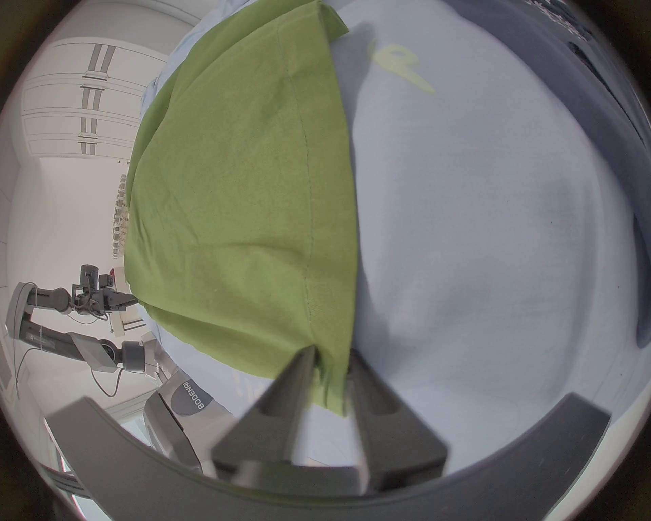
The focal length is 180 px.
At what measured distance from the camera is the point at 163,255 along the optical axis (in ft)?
0.510
